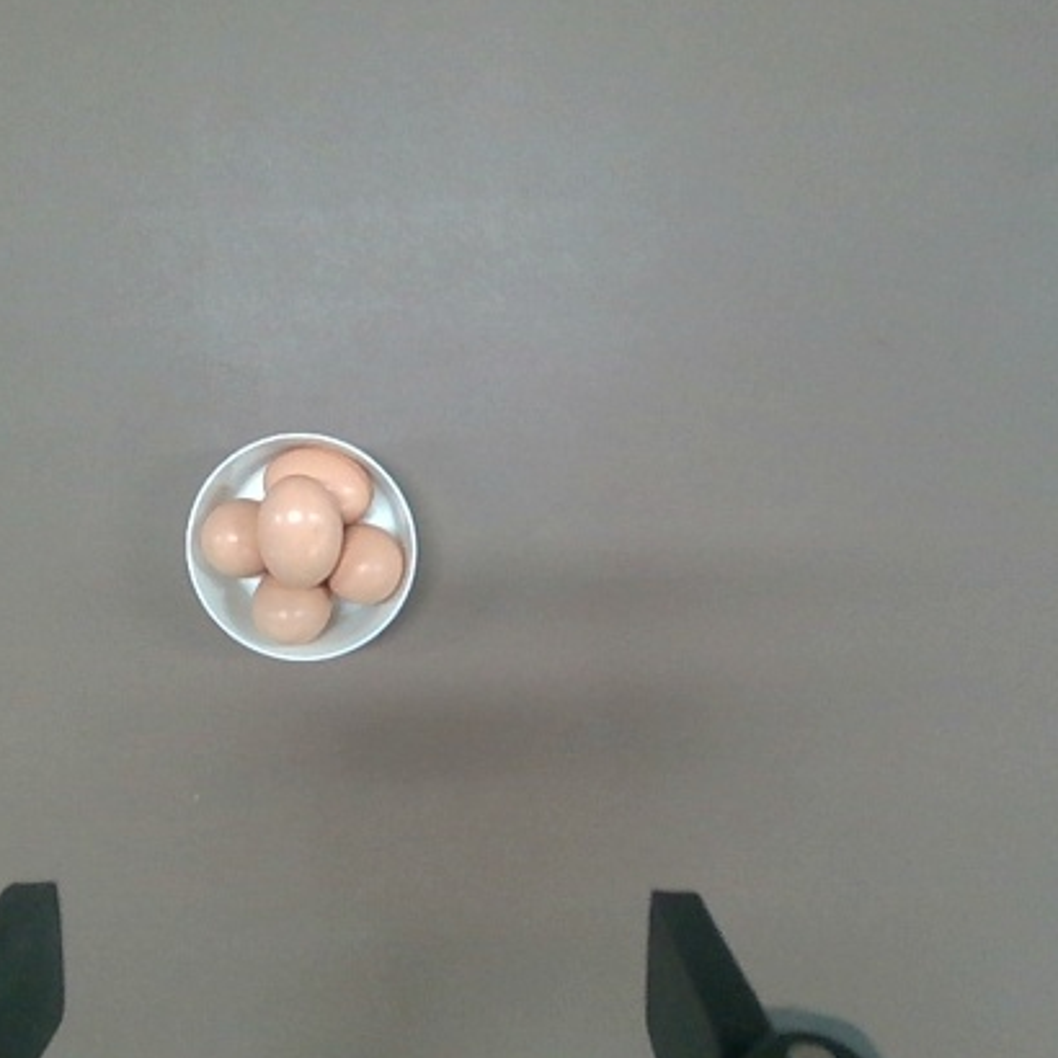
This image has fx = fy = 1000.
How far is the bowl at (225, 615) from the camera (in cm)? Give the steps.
Real size ≈ 12.3 cm
Edge pixels: (184, 548), (419, 548)
Apparent size = 419 − 184 = 235 px
Depth = focal length × real size / apparent size = 1000 × 12.3 / 235 = 52.3 cm
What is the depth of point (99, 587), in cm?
56.9
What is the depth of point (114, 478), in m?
0.56
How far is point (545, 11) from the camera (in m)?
0.52
